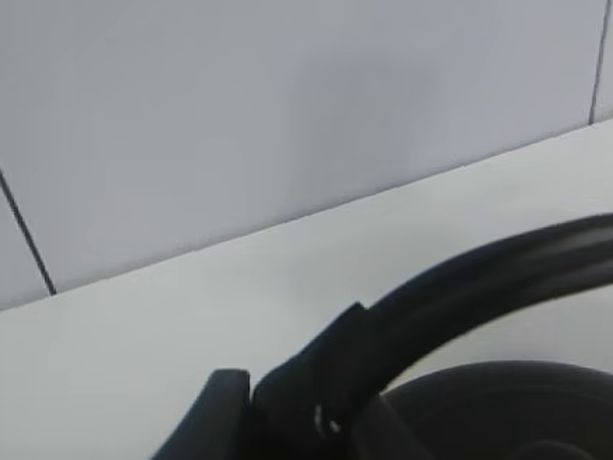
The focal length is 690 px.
(1) The grey panelled wall located at [257, 83] — depth, in cm?
Solution: 41.3 cm
(2) From the camera, how far is the point at [21, 32], in cm?
Solution: 34.9 cm
